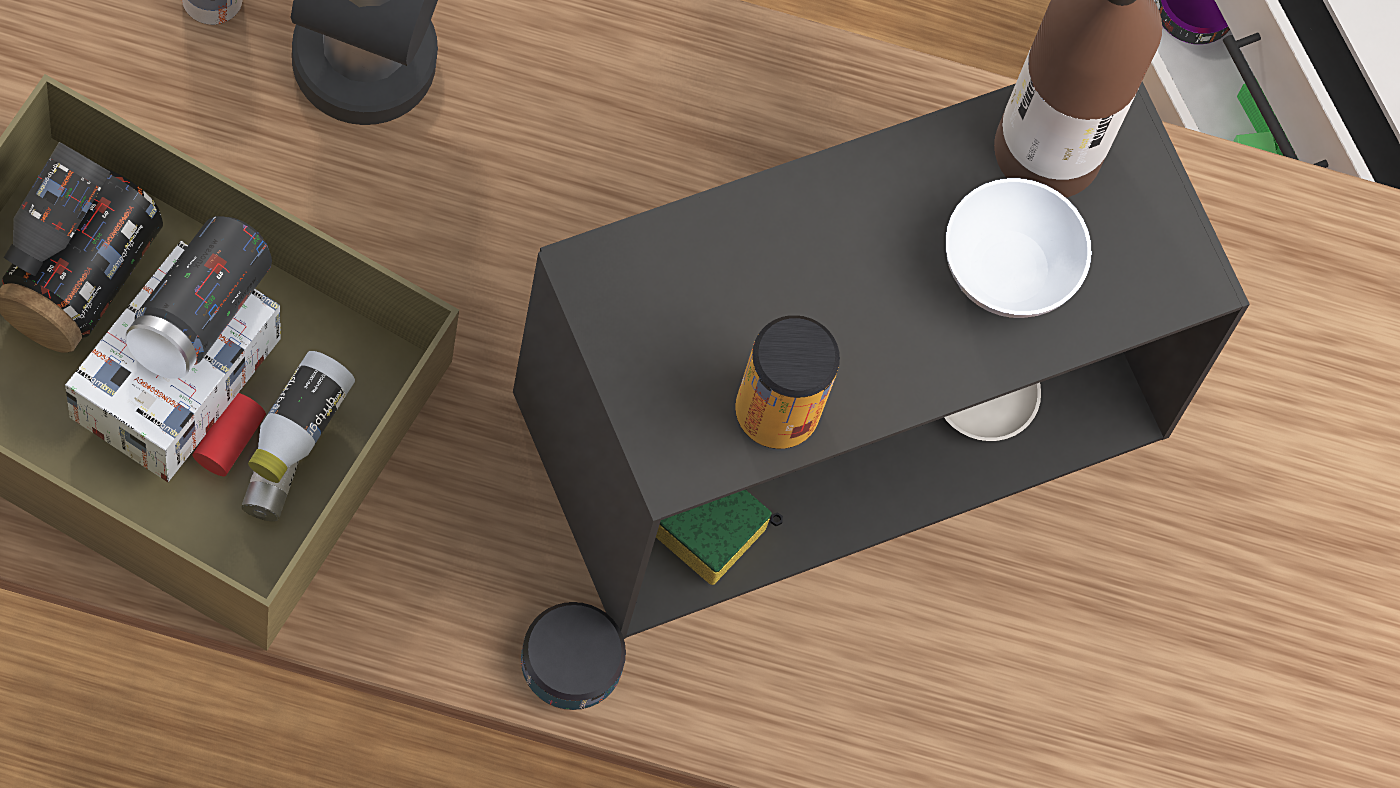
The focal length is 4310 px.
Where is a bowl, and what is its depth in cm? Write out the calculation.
Position in the image: (1017, 248)
Endpoints: (946, 248), (1090, 248)
Size in pixels = 1090 - 946 = 144 px
Physical size ~ 11.3 cm
Distance from the camera = focal length * physical size / size in pixels = 4310 * 11.3 / 144 = 338.2 cm
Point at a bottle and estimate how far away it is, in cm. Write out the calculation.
Position in the image: (54, 207)
Endpoints: (19, 267), (84, 156)
Size in pixels = sqrt((84 - 19)**2 + (267 - 156)**2) = 129 px
Physical size ~ 10.6 cm
Distance from the camera = focal length * physical size / size in pixels = 4310 * 10.6 / 129 = 354.2 cm
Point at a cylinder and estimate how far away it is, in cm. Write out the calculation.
Position in the image: (229, 435)
Endpoints: (207, 468), (252, 400)
Size in pixels = sqrt((252 - 207)**2 + (468 - 400)**2) = 82 px
Physical size ~ 6.9 cm
Distance from the camera = focal length * physical size / size in pixels = 4310 * 6.9 / 82 = 362.7 cm
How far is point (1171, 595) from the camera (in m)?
3.650
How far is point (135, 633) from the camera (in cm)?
447.9
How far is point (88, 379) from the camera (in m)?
3.510
